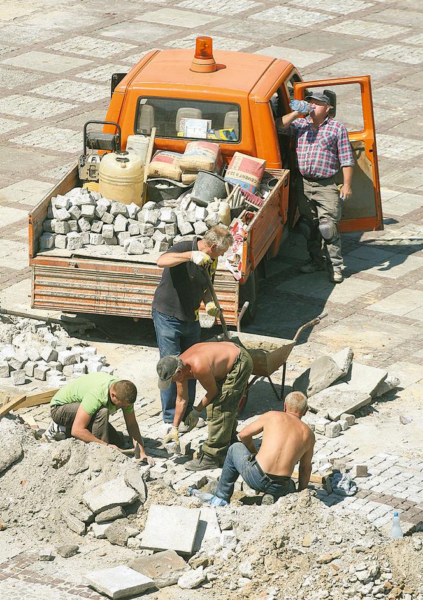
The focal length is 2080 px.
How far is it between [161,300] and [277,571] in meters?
5.24

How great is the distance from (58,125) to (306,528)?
22.3 meters

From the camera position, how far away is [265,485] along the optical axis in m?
15.4

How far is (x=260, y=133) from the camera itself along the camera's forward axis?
939 inches

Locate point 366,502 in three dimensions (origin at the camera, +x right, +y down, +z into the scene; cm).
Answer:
(123, 160, 1644)

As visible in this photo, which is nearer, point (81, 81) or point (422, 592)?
point (422, 592)

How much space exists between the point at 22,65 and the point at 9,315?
20.3 metres

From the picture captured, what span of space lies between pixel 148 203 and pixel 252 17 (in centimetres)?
2616

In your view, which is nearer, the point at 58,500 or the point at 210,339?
the point at 58,500

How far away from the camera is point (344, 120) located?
3672 centimetres

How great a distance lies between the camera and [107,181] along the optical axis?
22.9 metres

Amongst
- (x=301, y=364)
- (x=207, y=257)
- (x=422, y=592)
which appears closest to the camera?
(x=422, y=592)

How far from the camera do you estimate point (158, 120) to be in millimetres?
24578

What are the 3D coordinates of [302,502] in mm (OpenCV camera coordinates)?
(640, 1425, 14648)

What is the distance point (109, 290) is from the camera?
69.2 feet

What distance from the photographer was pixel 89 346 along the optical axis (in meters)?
21.5

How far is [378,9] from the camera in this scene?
166 ft

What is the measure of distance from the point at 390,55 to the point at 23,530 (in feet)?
99.0

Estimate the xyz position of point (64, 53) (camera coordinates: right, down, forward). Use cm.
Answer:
(-307, -516, 4344)

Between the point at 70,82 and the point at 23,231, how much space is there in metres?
13.0

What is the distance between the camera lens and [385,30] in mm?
47437

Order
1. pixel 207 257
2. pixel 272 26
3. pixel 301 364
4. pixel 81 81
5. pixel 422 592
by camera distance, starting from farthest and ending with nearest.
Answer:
pixel 272 26 → pixel 81 81 → pixel 301 364 → pixel 207 257 → pixel 422 592

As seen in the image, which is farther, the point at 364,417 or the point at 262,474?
the point at 364,417
